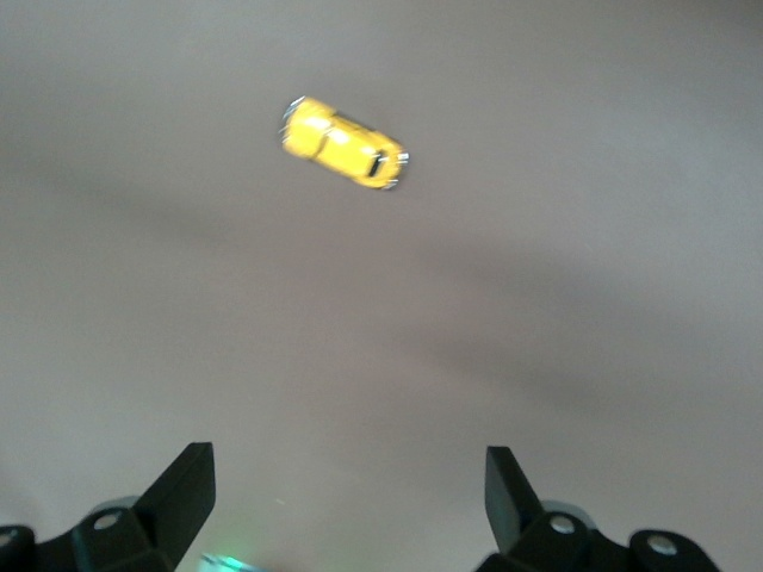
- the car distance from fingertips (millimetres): 295
